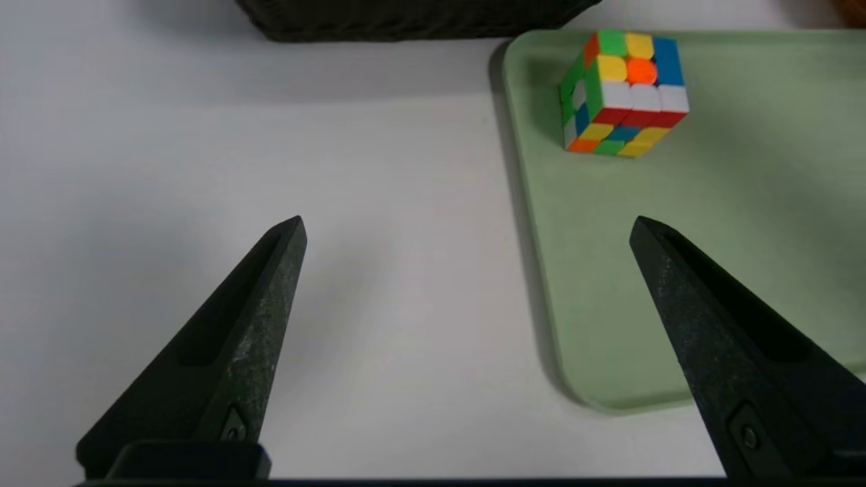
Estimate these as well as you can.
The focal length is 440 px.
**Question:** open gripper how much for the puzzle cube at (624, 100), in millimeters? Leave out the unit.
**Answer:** 82

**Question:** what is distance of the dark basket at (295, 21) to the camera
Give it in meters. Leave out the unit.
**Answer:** 0.279

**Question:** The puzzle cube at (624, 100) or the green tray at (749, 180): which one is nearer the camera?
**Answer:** puzzle cube

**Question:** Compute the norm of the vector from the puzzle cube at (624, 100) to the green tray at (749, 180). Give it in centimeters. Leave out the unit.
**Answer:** 14.3

